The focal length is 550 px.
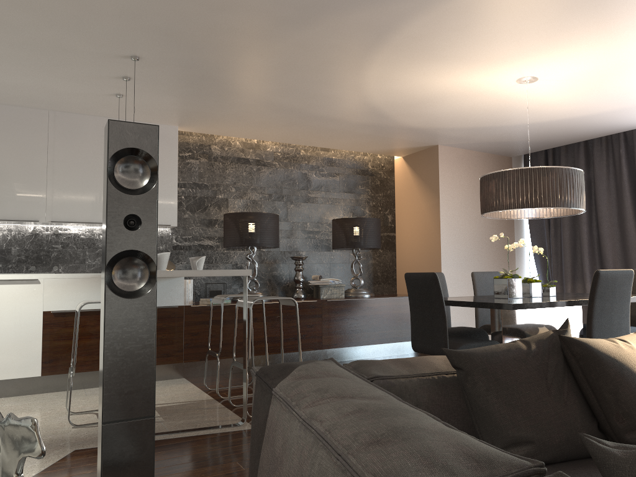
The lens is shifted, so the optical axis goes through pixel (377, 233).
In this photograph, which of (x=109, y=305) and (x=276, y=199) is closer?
(x=109, y=305)

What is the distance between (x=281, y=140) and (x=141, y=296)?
5345 millimetres

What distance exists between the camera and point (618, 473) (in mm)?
707

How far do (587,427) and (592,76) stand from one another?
350cm

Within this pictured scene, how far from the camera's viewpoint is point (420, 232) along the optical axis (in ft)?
22.5

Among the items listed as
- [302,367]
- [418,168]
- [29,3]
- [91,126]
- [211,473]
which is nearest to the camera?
[302,367]

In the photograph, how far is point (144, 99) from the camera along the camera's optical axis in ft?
15.6

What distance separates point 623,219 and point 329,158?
3591mm

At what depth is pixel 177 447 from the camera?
10.1 ft

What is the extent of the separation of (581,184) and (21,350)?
15.3 ft

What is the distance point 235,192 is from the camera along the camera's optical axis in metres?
6.23

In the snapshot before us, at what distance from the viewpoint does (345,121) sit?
5.52 metres

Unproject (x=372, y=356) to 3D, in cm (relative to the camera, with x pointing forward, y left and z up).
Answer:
(625, 6, -141)

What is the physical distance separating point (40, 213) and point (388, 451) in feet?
16.8

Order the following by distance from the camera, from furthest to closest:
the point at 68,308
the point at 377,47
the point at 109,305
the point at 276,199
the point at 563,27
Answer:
the point at 276,199, the point at 68,308, the point at 377,47, the point at 563,27, the point at 109,305

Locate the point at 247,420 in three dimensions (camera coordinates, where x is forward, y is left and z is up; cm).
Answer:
(363, 87, -125)

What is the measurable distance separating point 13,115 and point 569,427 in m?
5.29

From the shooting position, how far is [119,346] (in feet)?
3.43

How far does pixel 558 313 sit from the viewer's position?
430 cm

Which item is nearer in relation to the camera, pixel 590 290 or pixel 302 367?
pixel 302 367

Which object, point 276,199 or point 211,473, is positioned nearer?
point 211,473

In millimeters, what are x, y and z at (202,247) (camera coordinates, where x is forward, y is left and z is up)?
(5992, 1930, -158)

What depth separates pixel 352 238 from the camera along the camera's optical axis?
20.8 feet
